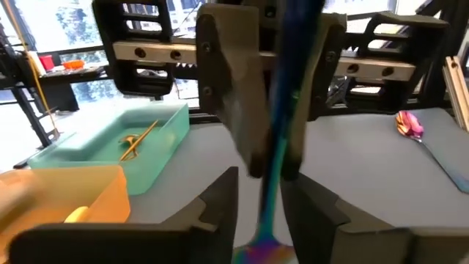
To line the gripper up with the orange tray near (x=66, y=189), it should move 25.1cm left and 13.0cm down.
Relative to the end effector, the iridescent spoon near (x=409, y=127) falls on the right.
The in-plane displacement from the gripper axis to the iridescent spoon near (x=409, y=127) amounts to 29.1cm right and 7.3cm down.
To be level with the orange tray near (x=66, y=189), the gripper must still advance 18.7cm.
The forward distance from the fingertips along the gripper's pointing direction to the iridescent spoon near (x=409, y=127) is 29.6cm.
